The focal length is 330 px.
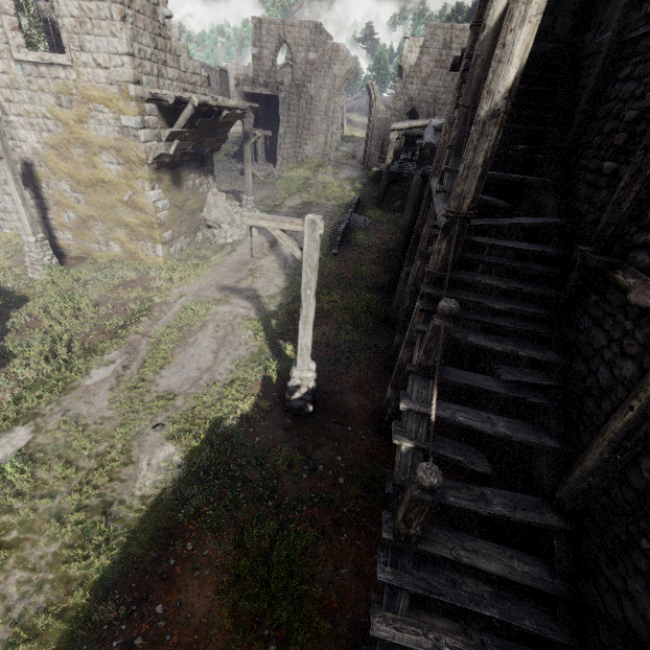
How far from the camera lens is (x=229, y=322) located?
37.2ft

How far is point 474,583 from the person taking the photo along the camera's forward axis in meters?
4.17

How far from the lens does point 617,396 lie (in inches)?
155

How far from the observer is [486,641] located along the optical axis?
3.94m

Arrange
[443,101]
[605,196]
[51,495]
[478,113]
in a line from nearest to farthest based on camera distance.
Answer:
[478,113] < [605,196] < [51,495] < [443,101]

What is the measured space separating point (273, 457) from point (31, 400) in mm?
6095

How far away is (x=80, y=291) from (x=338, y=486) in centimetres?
1187

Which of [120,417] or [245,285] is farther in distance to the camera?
[245,285]

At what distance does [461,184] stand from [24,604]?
29.3 ft

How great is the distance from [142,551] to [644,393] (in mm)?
7389

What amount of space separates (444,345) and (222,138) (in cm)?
1638

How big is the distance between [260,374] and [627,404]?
25.5ft

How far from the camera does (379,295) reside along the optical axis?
14.0m

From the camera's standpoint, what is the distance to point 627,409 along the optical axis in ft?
11.6

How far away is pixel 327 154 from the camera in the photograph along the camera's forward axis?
33177mm

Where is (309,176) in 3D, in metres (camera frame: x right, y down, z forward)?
(-1.31, -12.97, 29.17)

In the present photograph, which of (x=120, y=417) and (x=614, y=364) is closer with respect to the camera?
(x=614, y=364)

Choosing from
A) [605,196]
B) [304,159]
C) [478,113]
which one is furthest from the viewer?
[304,159]

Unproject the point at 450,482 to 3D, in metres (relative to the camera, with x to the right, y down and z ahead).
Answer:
(1.80, 2.25, 4.76)

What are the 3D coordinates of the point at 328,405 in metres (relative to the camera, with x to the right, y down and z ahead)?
(0.10, 2.13, 8.78)

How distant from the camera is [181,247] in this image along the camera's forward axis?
1581cm

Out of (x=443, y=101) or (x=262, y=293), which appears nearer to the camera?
(x=262, y=293)

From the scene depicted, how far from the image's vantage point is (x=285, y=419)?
8.31 metres
